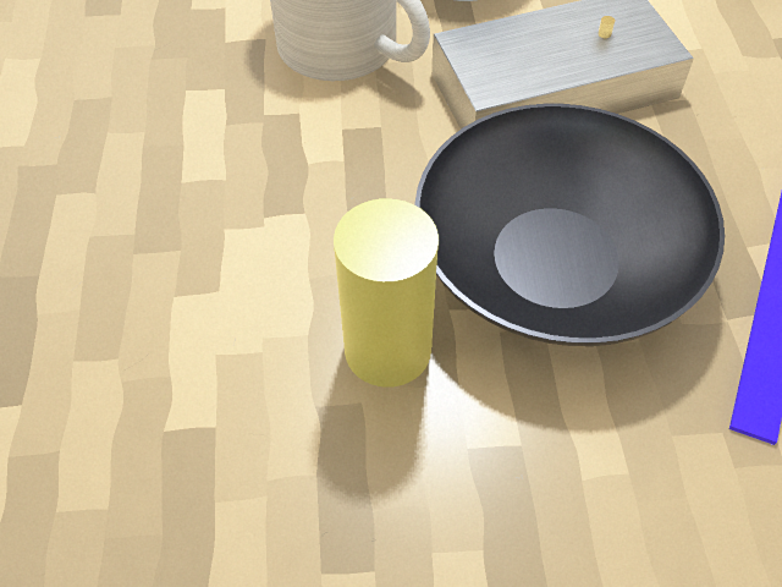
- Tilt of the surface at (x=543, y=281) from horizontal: 0°
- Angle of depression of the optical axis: 56°
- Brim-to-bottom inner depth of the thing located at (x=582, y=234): 4 cm
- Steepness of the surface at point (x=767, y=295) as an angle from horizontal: 1°
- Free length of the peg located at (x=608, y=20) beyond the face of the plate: 1 cm
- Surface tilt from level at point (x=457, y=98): 90°
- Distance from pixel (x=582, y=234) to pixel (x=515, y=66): 11 cm
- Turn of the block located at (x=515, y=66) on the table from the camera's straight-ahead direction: 72°
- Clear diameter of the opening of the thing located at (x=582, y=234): 14 cm
